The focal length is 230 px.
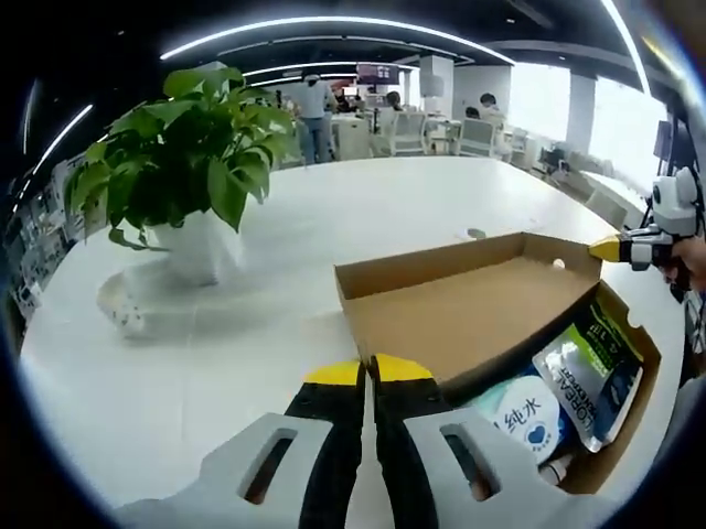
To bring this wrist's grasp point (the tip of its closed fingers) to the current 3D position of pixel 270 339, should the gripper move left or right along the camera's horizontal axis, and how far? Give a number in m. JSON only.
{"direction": "left", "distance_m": 0.104}

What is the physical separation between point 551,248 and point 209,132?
463 mm

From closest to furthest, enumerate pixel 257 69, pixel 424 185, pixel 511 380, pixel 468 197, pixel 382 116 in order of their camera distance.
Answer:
pixel 511 380 → pixel 468 197 → pixel 424 185 → pixel 382 116 → pixel 257 69

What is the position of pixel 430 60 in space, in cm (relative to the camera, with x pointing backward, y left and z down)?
(-421.5, -174.1, -499.6)

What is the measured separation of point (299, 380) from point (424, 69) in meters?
6.862

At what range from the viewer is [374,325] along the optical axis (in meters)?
0.204

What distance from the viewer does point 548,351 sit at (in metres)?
0.143

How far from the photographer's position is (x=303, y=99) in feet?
6.642

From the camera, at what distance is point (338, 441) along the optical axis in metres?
0.054

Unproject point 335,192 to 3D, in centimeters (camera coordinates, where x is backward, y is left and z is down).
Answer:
(-57.8, 6.8, -16.1)

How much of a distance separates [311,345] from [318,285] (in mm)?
95

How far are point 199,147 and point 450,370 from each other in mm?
317

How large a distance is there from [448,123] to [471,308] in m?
3.951

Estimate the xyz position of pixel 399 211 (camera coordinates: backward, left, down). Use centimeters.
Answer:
(-48.7, -7.9, -9.5)

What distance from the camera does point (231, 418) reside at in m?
0.162

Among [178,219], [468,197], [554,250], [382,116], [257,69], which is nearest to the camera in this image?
[178,219]

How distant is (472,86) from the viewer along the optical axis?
4363 mm

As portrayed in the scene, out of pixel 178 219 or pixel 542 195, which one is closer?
pixel 178 219

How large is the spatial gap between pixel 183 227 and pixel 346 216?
12.23 inches

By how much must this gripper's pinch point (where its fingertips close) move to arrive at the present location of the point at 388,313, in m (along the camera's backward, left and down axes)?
(-0.094, -0.028, 0.005)

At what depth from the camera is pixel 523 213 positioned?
499mm

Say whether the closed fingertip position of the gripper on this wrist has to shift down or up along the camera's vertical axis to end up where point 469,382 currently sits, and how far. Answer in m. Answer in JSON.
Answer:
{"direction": "down", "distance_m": 0.035}

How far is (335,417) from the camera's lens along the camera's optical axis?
0.064 meters

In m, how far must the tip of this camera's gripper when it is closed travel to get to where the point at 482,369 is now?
0.085

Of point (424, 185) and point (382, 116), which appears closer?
point (424, 185)

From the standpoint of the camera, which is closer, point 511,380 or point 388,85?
point 511,380

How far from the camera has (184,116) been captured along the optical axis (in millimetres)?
159
